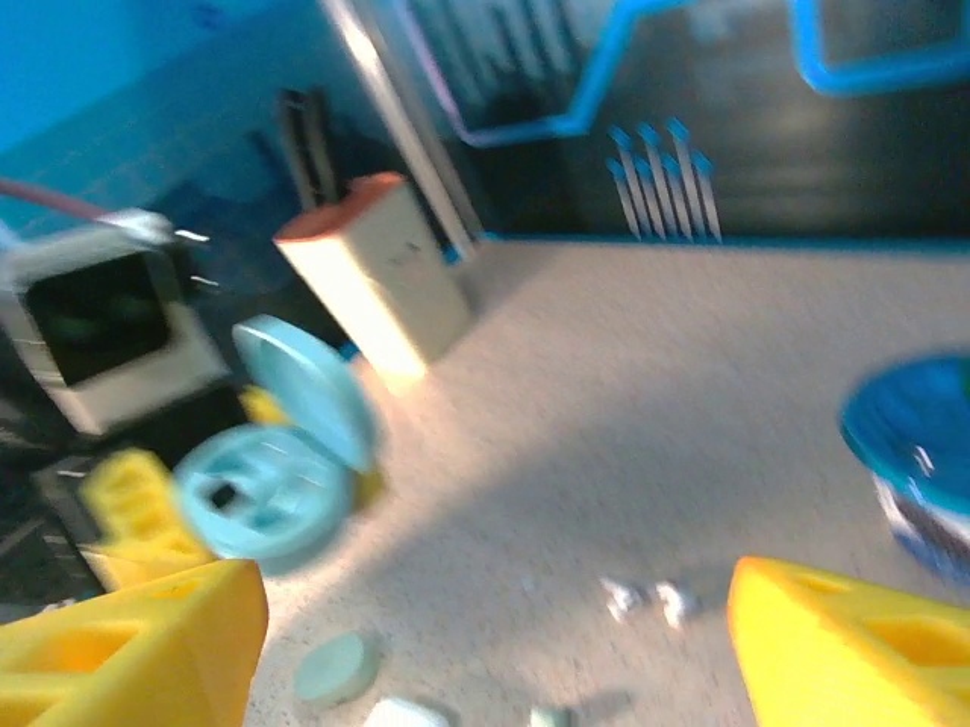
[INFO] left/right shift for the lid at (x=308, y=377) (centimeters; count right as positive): -5
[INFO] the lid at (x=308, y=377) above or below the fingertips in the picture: above
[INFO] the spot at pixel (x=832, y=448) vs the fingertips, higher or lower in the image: higher
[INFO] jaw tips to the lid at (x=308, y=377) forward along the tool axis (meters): 0.07
